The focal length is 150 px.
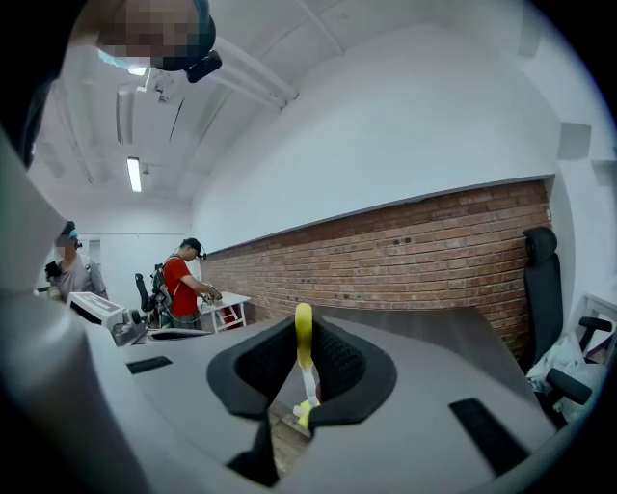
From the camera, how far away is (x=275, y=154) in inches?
50.72

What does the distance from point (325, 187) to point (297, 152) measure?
0.462 metres

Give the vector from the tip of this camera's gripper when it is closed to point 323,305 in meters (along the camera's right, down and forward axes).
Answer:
(0.137, 0.446, 1.043)

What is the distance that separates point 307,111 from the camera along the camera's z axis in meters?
1.052

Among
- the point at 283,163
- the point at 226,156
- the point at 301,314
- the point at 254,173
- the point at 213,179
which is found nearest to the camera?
the point at 301,314

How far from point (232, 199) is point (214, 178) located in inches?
43.12

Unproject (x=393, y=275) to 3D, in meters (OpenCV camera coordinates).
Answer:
(0.550, 0.195, 0.843)

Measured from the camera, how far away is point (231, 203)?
1812mm

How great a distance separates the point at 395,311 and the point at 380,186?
78.3 centimetres

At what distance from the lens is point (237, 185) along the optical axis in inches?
67.86

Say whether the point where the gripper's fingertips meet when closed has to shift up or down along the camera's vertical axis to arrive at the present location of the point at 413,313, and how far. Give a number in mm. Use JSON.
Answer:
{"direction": "down", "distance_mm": 360}

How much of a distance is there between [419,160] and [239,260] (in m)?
2.176

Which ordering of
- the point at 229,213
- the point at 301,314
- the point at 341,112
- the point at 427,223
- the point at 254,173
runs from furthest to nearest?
the point at 229,213
the point at 254,173
the point at 341,112
the point at 427,223
the point at 301,314

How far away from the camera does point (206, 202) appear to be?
253.7 centimetres

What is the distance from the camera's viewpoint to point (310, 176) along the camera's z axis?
104.1 centimetres

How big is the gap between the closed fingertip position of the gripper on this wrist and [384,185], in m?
0.871

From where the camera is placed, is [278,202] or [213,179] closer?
[278,202]

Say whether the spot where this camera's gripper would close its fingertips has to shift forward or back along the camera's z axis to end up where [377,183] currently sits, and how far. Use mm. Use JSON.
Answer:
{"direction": "forward", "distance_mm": 660}

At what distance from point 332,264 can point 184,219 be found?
13.375 ft

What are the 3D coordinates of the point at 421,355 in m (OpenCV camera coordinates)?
(0.433, 0.420, 0.388)

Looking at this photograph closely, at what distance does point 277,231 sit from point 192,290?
0.963m

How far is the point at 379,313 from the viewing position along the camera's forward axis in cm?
84.3

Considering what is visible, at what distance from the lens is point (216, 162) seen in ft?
7.659

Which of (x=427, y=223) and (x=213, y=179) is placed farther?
(x=213, y=179)

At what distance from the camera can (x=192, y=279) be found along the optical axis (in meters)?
1.036

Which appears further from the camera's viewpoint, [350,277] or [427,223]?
[350,277]

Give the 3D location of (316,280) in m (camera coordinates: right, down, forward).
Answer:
(0.075, 0.294, 1.192)
